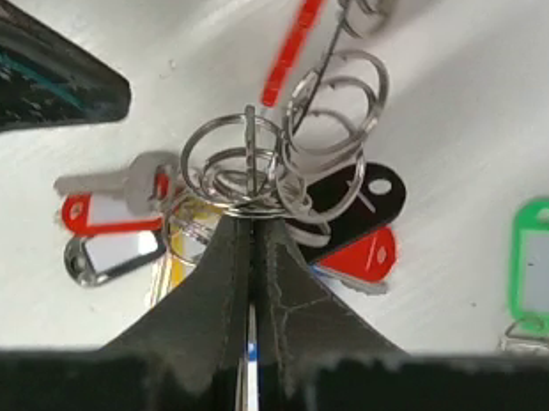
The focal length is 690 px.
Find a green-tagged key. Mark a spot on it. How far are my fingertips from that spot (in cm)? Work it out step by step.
Where the fingertips would meet: at (255, 225), depth ≈ 14.9 cm
Green-tagged key: at (544, 225), depth ≈ 24.7 cm
Forward = object depth - fingertip depth = 24.7 - 14.9 = 9.8 cm
Right of the fingertips ≈ 10.2 cm
Down from the fingertips ≈ 1.1 cm
Total distance = √(forward² + right² + down²) = √(9.8² + 10.2² + 1.1²) = 14.2 cm
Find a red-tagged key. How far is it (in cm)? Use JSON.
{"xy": [367, 259], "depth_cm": 25.5}
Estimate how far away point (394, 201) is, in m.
0.252
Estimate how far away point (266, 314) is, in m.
0.091
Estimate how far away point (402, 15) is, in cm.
24.6
